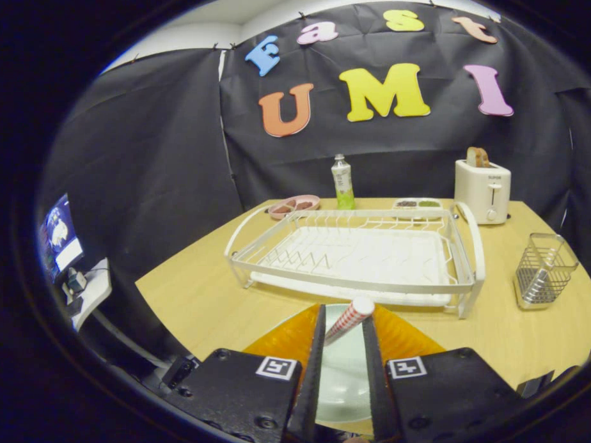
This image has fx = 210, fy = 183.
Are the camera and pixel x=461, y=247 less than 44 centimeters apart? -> Yes
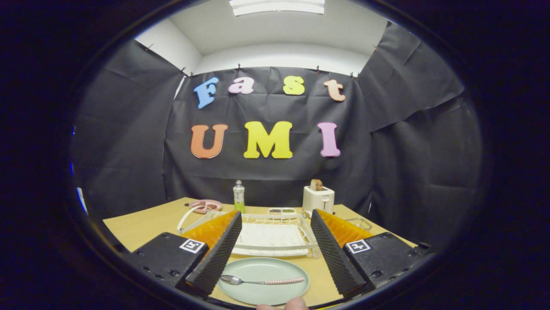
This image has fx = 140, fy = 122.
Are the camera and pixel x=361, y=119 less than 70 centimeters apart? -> No
